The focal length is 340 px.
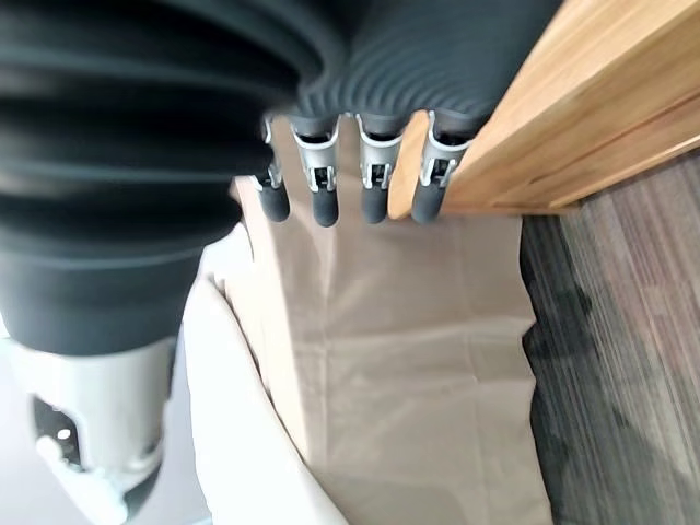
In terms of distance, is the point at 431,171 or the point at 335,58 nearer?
the point at 335,58

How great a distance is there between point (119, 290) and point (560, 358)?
2.488 feet

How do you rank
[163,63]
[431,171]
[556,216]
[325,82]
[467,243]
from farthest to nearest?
[556,216]
[467,243]
[431,171]
[325,82]
[163,63]

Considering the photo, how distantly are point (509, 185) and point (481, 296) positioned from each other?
179mm

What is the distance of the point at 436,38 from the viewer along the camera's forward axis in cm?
6.2

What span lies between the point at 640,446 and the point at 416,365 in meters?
0.419

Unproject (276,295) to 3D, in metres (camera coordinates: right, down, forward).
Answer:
(-0.075, 0.022, 0.452)

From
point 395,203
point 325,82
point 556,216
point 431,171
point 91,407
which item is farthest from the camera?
point 556,216

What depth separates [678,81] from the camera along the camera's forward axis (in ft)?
0.840

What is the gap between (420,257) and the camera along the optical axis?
1.640 ft

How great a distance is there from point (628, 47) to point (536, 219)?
47.3cm

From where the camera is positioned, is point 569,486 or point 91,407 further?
point 569,486

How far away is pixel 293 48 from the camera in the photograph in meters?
0.054

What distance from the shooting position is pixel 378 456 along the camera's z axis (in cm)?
44.6

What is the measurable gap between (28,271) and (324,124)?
0.280 feet

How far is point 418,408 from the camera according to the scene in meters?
0.472

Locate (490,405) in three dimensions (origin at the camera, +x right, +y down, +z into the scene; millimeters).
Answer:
(232, 186, 512)

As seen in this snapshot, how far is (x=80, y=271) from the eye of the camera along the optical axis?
0.063 metres

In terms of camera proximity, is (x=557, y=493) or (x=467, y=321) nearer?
(x=467, y=321)

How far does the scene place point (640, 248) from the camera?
0.523m

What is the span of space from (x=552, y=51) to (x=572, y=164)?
6.73 inches

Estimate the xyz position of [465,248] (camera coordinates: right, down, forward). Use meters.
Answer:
(0.203, -0.047, 0.531)

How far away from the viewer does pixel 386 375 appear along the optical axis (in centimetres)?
46.3
